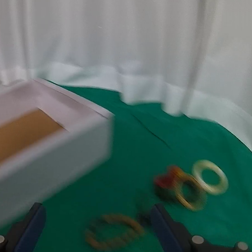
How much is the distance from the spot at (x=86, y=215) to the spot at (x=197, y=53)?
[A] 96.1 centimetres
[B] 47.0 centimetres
B
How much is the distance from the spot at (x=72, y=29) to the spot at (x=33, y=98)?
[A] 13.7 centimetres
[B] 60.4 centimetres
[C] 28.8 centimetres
C
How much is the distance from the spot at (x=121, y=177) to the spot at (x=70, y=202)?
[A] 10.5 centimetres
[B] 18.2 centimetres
A
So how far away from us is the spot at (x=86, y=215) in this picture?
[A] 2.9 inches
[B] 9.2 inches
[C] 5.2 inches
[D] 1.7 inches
B
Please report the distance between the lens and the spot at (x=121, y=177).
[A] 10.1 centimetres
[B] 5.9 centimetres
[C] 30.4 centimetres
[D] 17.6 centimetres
C
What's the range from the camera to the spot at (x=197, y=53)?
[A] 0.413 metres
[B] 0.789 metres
A
